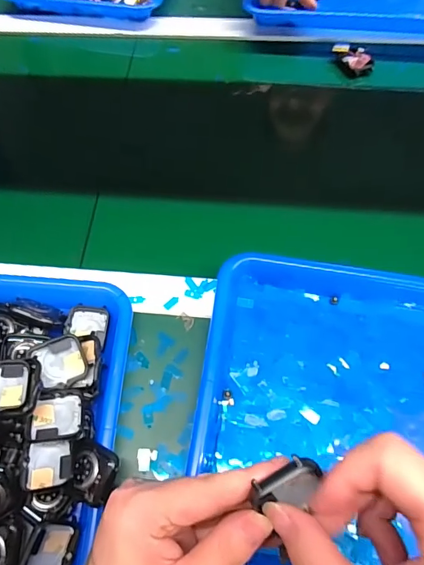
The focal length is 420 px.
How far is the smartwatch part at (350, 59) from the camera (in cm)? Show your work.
Edge pixels: (333, 61), (374, 61)
Actual size ≈ 5.3 cm
Size in pixels = 374 - 333 = 41 px
Distance from the camera = focal length * actual size / size in pixels = 420 * 5.3 / 41 = 54.3 cm
